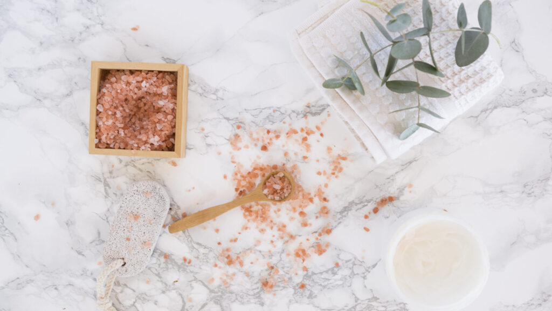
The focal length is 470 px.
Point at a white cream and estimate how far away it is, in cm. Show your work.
Position in the image: (439, 263)
Edge pixels: (392, 265), (485, 259)
Apparent span = √((485 − 392)² + (265 − 259)²) = 93 px
True span ≈ 8.4 cm
Depth = focal length × true span / apparent span = 470 × 8.4 / 93 = 42.5 cm
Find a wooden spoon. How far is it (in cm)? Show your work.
Position in the image: (229, 205)
Edge pixels: (168, 229), (294, 181)
Apparent span = √((294 − 168)² + (229 − 181)²) = 135 px
True span ≈ 12.7 cm
Depth = focal length × true span / apparent span = 470 × 12.7 / 135 = 44.2 cm
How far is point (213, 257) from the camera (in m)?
0.465
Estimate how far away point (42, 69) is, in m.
0.458
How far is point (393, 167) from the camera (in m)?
0.456
